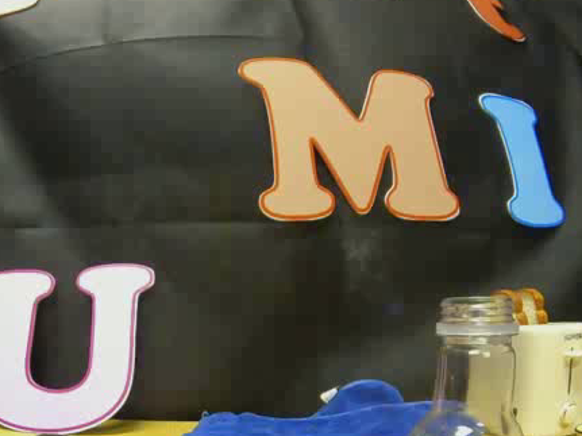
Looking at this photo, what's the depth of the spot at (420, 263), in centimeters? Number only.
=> 78.4
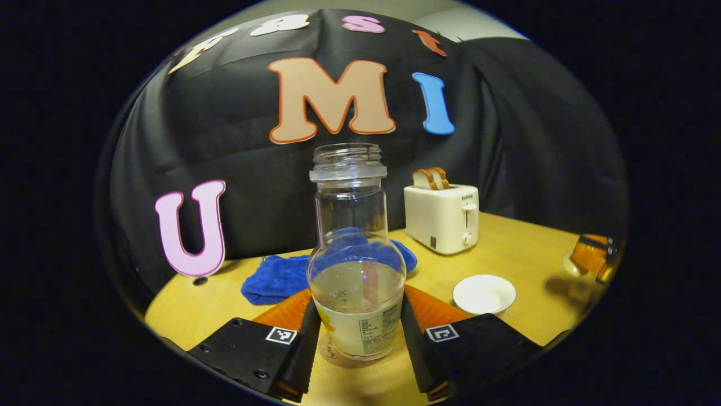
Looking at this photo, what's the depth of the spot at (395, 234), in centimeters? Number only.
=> 64.1
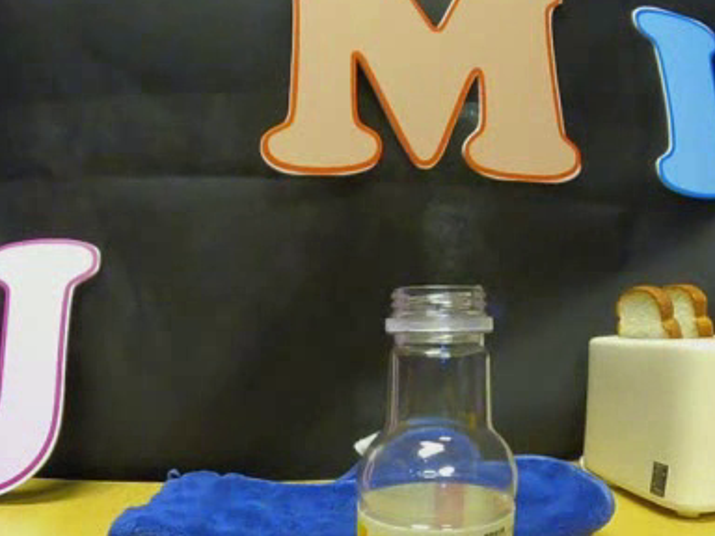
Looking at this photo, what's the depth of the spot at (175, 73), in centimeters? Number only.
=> 61.9
